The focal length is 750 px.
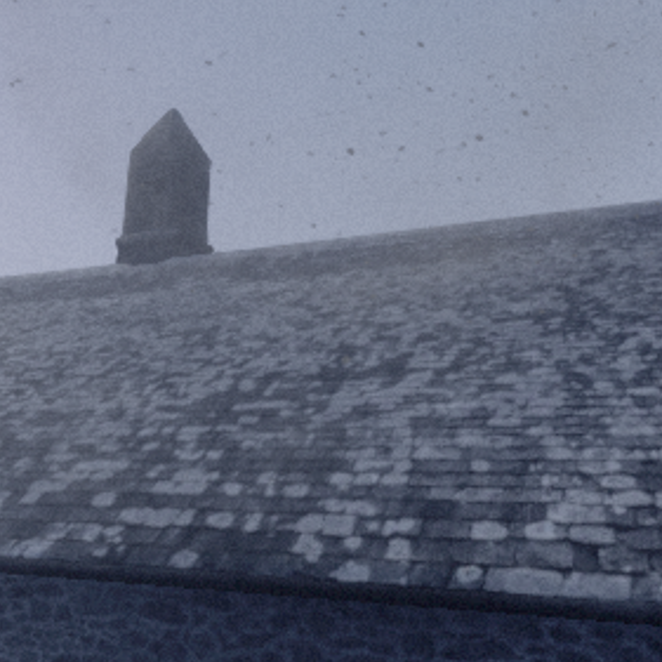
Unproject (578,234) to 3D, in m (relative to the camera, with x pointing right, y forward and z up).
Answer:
(4.46, 13.65, 1.73)

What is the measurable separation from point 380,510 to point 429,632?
4.84 feet

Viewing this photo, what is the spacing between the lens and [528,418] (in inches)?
358

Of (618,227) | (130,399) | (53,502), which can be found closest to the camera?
(53,502)

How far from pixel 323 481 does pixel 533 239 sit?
7.18 meters

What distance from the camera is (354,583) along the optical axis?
7486 mm

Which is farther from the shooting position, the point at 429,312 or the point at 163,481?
the point at 429,312

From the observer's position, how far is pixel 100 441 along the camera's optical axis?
11.2m

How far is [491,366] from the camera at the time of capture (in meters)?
10.3

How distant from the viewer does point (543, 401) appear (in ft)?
30.5

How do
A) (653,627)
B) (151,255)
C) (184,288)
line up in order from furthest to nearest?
(151,255)
(184,288)
(653,627)

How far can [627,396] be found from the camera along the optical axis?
8.98 m

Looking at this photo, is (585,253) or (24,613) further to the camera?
(585,253)

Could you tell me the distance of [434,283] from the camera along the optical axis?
43.7 feet

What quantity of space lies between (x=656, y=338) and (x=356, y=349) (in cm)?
430

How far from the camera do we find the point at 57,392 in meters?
13.2

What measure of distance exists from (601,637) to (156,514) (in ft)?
17.2

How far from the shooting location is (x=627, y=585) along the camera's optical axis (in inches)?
264

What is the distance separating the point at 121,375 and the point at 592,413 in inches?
315

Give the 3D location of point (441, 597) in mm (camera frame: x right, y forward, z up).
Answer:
(1050, 7139, -2536)

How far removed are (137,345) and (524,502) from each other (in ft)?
28.4

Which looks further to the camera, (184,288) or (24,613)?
(184,288)

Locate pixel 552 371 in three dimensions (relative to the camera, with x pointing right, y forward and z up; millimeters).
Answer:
(2885, 9838, -535)
